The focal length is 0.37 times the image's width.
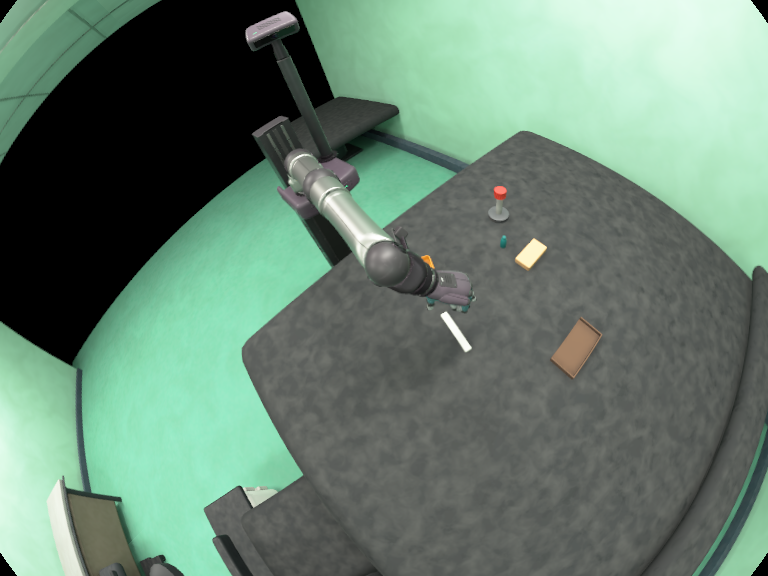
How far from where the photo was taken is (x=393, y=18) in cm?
158.5

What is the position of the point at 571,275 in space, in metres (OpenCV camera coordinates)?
(0.614, -0.041, 0.779)

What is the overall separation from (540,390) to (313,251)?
2.093 meters

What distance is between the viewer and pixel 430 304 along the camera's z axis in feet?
2.043

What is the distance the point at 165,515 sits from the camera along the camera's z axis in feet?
4.258

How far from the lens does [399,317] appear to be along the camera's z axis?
862mm

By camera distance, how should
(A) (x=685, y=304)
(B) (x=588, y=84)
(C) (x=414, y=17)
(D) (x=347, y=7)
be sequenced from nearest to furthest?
1. (A) (x=685, y=304)
2. (B) (x=588, y=84)
3. (C) (x=414, y=17)
4. (D) (x=347, y=7)

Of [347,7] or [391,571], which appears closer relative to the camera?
[391,571]

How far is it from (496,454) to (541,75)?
1957 millimetres

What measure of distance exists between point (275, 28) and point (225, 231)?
2.880 metres

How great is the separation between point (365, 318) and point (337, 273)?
22.6 centimetres

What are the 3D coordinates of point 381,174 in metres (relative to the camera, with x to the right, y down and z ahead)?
(-0.026, -1.167, 2.733)

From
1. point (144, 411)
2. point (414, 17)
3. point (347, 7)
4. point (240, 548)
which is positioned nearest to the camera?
point (240, 548)

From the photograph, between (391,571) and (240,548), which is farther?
(240,548)

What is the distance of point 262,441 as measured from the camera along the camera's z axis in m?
1.570

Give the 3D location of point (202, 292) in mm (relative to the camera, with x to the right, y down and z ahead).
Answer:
(-1891, 47, 2510)

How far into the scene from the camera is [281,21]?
56.5cm

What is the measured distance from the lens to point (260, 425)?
1.635 metres

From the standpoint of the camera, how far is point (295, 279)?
2243 millimetres

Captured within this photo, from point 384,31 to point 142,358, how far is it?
4156 mm

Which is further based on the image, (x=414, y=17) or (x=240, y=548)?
(x=414, y=17)

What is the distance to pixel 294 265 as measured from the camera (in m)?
2.333

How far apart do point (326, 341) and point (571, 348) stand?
748 millimetres
